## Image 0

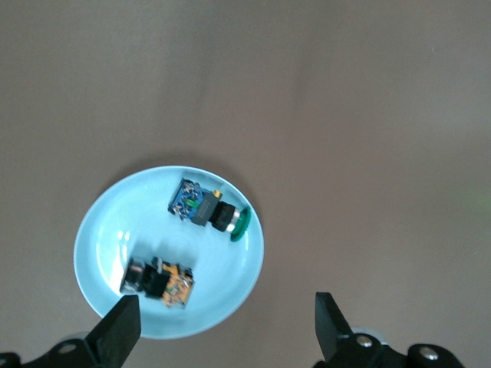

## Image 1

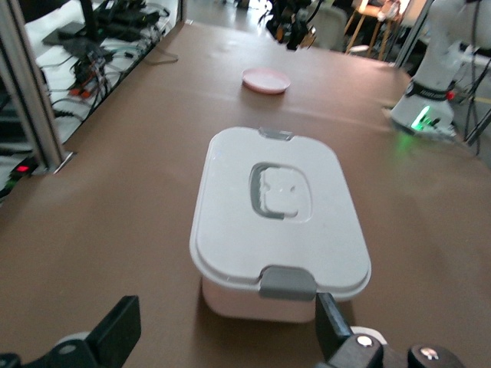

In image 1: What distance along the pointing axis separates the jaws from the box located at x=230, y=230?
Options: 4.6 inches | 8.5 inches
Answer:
8.5 inches
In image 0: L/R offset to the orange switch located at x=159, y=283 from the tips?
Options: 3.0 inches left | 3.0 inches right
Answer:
3.0 inches left
